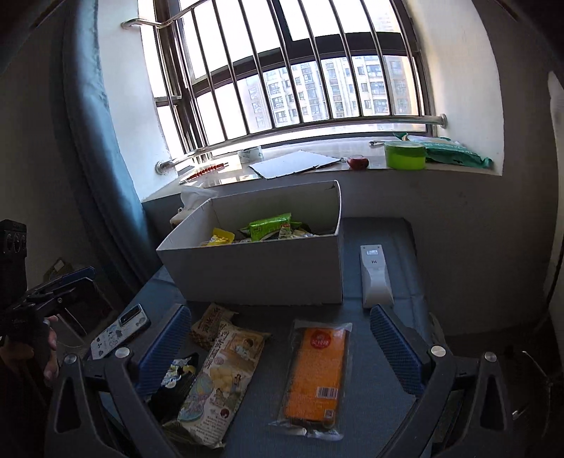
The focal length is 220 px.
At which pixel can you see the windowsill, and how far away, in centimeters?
(332,167), 48.5 centimeters

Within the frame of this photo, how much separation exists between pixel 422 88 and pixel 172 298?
114.2 centimetres

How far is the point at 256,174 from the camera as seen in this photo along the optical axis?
0.584 metres

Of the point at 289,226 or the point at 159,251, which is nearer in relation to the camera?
the point at 159,251

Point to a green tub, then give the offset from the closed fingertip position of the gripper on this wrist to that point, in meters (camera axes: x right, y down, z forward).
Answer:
[404,155], offset (0.267, -0.224, 0.247)

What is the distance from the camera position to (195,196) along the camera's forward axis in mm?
577

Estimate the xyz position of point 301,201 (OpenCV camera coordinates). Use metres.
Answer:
(0.047, -0.087, 0.435)

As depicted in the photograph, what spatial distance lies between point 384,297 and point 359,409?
6.02 inches

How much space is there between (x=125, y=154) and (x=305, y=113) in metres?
0.760

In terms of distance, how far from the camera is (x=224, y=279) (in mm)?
316

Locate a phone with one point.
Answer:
[121, 331]

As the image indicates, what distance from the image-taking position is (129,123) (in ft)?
2.095

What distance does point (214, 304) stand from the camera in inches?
13.11

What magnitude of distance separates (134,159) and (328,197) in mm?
796

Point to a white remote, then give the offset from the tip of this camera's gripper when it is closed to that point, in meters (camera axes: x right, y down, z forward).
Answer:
[375, 275], offset (0.143, 0.010, 0.168)

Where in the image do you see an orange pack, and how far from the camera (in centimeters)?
(315,373), 20.9 centimeters

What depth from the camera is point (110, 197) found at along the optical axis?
0.562 metres

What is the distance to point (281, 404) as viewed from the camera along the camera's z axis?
0.196 meters

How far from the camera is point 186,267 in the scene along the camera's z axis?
32.1 cm

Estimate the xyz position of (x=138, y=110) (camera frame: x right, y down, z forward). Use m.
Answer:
(-0.615, -0.588, 0.670)

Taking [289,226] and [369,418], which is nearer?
[369,418]

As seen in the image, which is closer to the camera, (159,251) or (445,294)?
(159,251)
